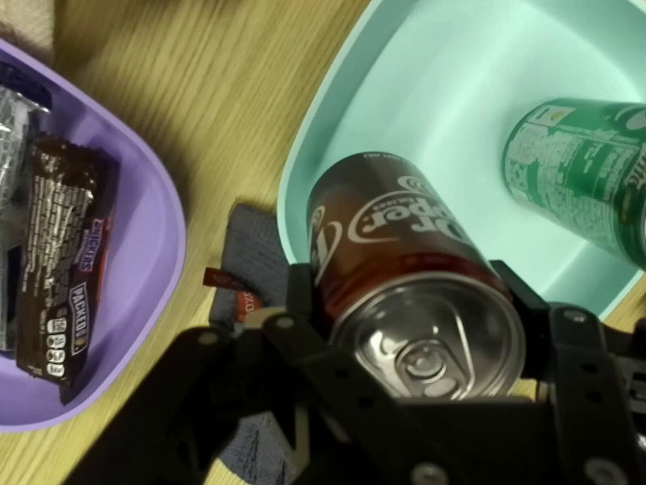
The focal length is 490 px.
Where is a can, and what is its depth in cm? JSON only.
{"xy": [618, 167], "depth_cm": 16.0}
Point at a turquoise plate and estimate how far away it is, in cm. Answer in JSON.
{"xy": [447, 65], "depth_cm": 23.5}
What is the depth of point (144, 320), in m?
0.245
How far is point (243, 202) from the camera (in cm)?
25.6
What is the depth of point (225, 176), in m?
0.250
